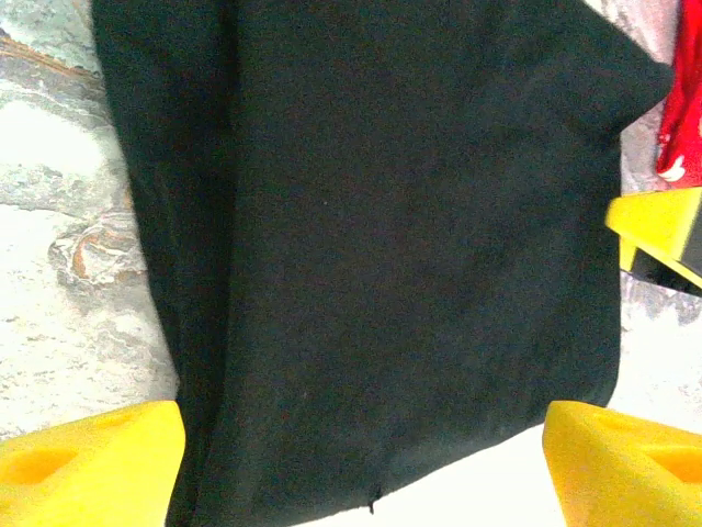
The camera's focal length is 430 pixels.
**Say the move that gets the fingers lined up with the black t-shirt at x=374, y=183. (Unit: centimetres) Just the number. Count right and up as positive.**
+0.5, +2.2

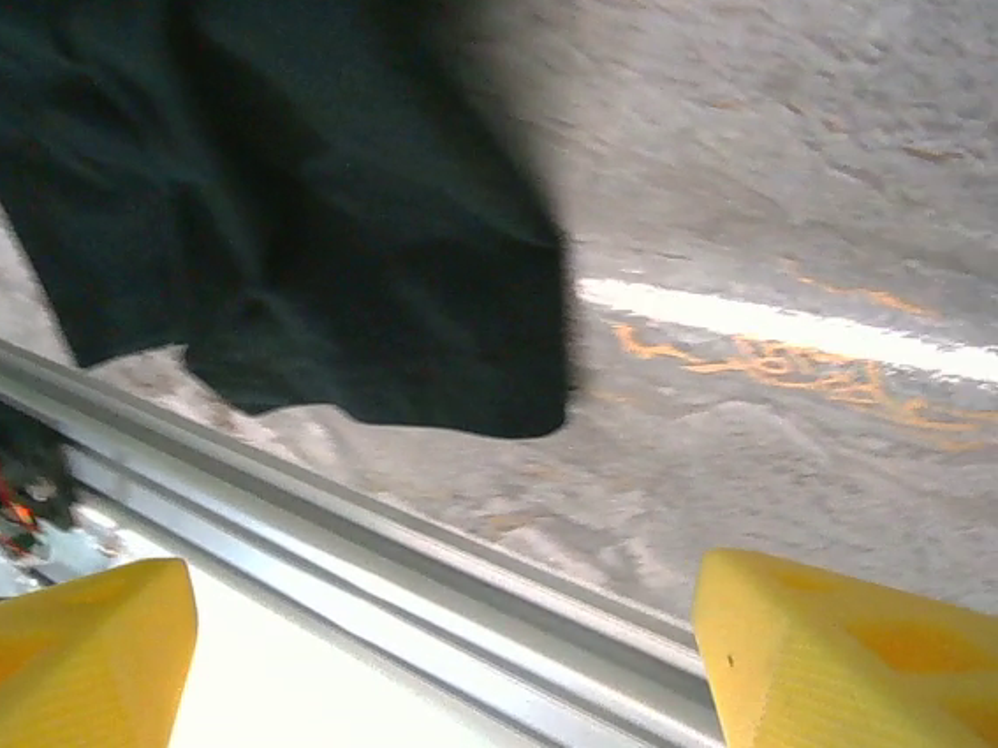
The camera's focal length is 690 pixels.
**Say the move that gets the fingers lined up with the aluminium rail. (Unit: centimetres) Just the number. Count right and up as positive.**
+4.5, -11.6

